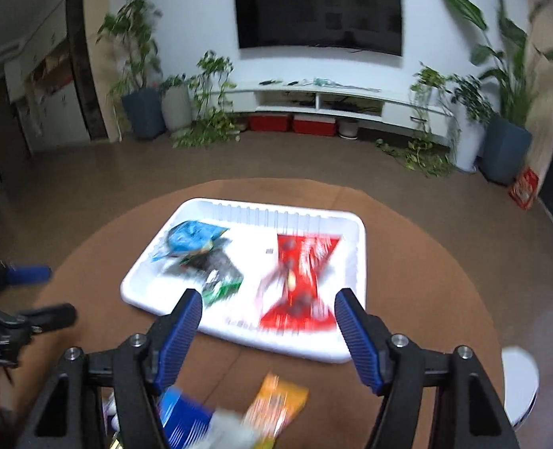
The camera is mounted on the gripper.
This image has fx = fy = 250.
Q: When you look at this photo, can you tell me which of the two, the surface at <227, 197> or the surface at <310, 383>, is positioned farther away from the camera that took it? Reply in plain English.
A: The farther one is the surface at <227, 197>.
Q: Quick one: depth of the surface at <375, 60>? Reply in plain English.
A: Roughly 4.7 feet.
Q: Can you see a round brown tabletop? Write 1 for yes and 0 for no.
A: 1
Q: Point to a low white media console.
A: <346, 103>
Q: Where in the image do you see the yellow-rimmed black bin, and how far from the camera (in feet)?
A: There isn't a yellow-rimmed black bin in this view.
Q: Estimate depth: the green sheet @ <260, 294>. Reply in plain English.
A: I don't see a green sheet.
